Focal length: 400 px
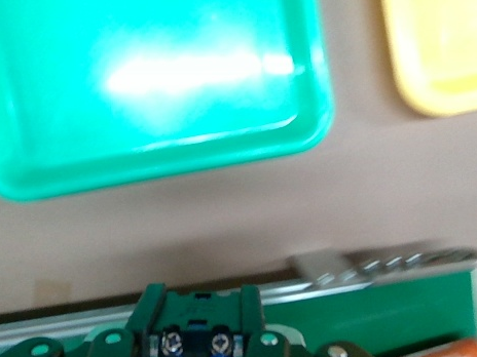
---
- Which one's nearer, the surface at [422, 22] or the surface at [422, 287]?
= surface at [422, 287]
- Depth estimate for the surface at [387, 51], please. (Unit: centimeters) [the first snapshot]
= 30.3
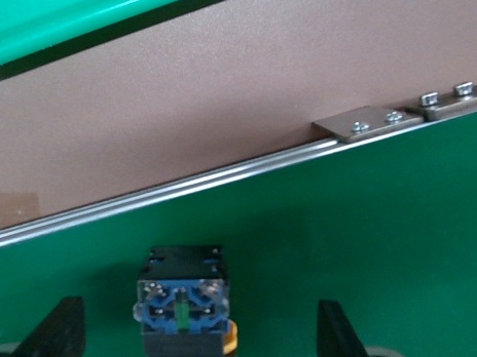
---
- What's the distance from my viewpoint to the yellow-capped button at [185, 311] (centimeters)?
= 14.8
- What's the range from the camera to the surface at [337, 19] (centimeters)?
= 21.7
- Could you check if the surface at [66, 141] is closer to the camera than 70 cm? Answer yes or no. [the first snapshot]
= yes
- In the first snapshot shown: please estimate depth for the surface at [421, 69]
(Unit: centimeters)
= 30.5
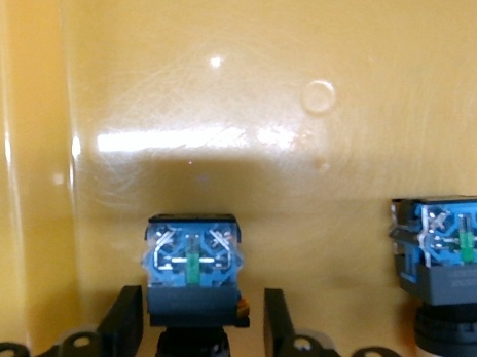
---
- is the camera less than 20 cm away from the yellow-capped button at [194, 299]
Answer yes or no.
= yes
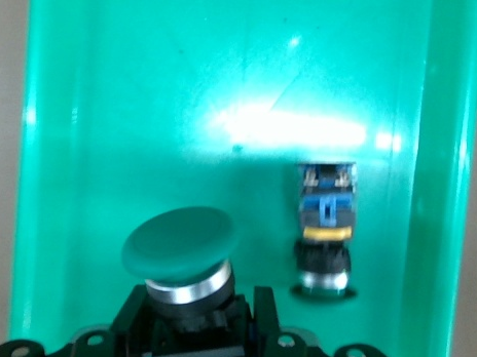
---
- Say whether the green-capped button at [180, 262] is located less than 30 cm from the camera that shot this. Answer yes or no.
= yes
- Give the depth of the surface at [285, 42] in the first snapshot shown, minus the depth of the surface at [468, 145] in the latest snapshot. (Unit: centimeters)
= 8.7
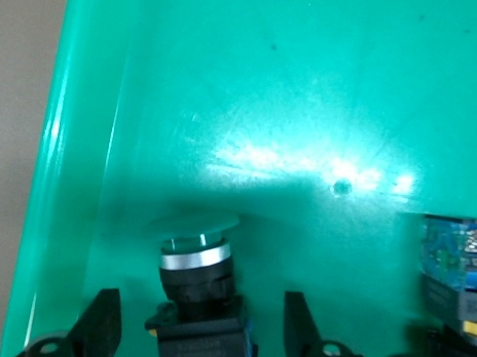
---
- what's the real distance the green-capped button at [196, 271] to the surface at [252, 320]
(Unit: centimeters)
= 4.4
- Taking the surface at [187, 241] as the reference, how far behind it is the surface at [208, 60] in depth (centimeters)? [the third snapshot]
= 2.5
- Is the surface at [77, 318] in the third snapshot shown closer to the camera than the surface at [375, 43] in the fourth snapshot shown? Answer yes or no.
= yes
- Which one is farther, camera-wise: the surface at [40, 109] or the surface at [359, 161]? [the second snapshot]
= surface at [40, 109]
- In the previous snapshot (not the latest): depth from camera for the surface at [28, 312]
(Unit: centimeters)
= 23.7
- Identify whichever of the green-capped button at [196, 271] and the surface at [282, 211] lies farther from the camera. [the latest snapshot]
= surface at [282, 211]
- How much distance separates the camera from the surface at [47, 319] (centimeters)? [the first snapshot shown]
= 26.8
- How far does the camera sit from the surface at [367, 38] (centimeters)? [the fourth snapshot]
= 22.9
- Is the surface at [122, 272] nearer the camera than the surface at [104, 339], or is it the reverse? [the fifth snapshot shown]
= surface at [104, 339]
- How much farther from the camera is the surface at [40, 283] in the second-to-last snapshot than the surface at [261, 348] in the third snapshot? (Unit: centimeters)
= 6.7
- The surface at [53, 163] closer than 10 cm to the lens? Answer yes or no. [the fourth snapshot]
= no
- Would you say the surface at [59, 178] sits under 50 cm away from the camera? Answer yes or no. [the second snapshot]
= yes
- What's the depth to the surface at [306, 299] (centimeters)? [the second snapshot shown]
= 18.3
